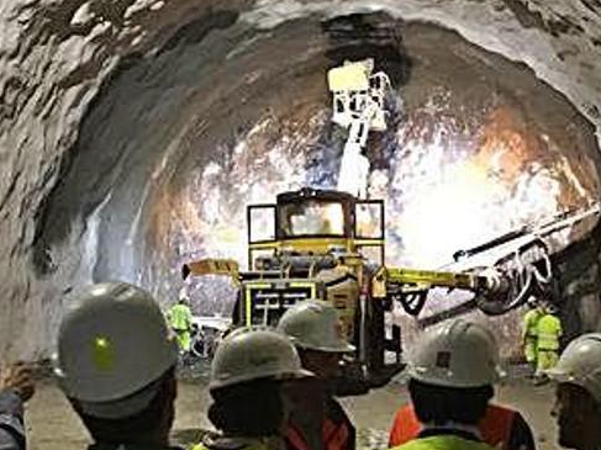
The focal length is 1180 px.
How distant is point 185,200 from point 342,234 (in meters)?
3.63

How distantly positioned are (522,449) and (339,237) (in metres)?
10.6

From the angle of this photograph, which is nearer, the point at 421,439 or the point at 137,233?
the point at 421,439

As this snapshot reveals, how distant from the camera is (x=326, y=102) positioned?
1675 centimetres

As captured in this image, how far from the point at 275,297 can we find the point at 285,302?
4.1 inches

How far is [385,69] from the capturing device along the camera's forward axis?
16133mm

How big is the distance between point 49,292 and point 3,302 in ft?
4.18

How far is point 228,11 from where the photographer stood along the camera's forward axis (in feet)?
37.7

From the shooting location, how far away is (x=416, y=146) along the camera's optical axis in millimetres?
16629

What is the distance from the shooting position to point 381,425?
8513 mm

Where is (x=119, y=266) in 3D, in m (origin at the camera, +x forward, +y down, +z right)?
(14.13, 0.51, -2.19)

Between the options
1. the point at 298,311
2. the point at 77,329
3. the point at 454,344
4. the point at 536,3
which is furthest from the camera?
the point at 536,3

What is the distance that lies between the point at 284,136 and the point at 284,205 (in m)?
3.25

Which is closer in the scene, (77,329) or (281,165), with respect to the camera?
(77,329)

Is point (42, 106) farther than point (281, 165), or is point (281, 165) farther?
point (281, 165)

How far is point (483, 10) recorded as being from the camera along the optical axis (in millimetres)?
11007

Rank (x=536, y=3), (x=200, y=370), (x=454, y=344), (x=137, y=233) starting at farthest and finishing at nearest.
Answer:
(x=137, y=233) → (x=200, y=370) → (x=536, y=3) → (x=454, y=344)

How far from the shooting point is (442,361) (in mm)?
2395

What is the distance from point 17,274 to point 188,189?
6051 mm

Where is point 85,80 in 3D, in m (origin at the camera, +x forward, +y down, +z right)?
(10.31, -1.28, -1.89)

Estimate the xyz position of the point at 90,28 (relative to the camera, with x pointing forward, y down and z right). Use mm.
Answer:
(9640, -1620, -1729)

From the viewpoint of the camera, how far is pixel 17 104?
9.42 meters

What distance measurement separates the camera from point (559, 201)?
15.4m
